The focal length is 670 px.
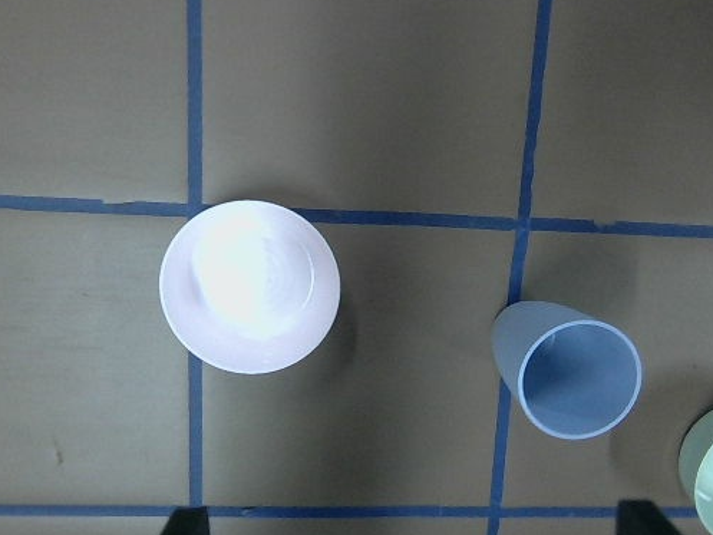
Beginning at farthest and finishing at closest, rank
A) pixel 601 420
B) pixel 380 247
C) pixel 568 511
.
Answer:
pixel 568 511 > pixel 380 247 > pixel 601 420

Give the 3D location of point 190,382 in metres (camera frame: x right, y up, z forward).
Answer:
(-0.125, -0.086, 0.499)

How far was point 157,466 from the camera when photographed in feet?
1.674

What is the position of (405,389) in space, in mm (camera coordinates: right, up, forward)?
(38, -95, 513)

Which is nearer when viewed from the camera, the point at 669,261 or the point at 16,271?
the point at 16,271

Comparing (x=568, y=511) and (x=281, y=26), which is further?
(x=568, y=511)

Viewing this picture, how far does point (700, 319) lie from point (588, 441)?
0.427 feet

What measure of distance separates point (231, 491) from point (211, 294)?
0.522 ft

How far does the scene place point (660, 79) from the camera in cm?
48.4

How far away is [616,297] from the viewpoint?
1.682 feet

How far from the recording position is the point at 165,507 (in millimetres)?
517

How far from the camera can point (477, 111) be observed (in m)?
0.478

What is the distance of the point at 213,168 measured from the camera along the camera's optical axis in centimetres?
47.2

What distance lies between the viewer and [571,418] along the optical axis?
1.441ft

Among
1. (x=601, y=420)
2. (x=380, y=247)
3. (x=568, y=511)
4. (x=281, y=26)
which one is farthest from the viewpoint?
(x=568, y=511)

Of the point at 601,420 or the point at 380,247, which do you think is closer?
the point at 601,420

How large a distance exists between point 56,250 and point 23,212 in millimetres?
33

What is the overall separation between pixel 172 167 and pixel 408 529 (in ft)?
1.109

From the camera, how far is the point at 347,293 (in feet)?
1.625

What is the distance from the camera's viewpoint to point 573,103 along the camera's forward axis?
0.482 m

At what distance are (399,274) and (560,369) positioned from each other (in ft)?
0.454

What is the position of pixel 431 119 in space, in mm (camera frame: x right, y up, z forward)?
(53, 105, 477)

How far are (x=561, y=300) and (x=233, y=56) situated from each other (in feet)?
0.984
